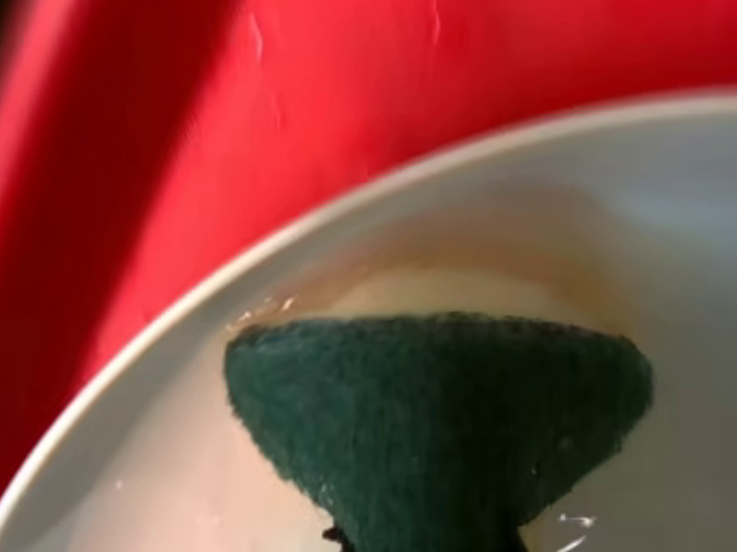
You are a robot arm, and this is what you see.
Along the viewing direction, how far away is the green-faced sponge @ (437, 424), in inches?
2.7
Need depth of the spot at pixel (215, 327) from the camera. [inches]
3.4
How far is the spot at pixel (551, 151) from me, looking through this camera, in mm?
80
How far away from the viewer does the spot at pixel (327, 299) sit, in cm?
8.3
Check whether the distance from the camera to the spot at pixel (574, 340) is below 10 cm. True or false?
True.
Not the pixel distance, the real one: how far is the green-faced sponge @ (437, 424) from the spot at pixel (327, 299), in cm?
2.2
